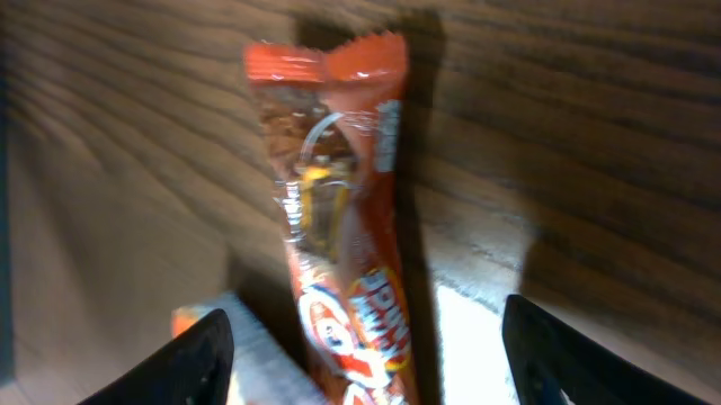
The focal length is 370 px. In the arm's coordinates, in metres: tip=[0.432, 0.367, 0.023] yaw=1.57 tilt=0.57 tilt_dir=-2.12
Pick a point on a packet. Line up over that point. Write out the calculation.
Packet: at (327, 95)
Spot straight below the gripper: (368, 324)
Offset right in the image ≈ -0.012 m
Offset up in the image ≈ 0.062 m
Image right, in the arm's axes = (cos(yaw), sin(yaw)) = (cos(1.57), sin(1.57)) = (0.001, 1.000)
Image up, in the arm's axes = (-sin(yaw), cos(yaw)) = (-1.000, 0.001)
Move = offset right × image right + offset up × image up = -0.012 × (0.001, 1.000) + 0.062 × (-1.000, 0.001) = (-0.062, -0.012) m
Target = tip + move = (0.432, 0.367) + (-0.062, -0.012) = (0.370, 0.355) m
Length of the move = √((-0.062)² + (-0.012)²) = 0.063 m
Already lined up (within 0.02 m)? 0.063 ≥ 0.02, so no
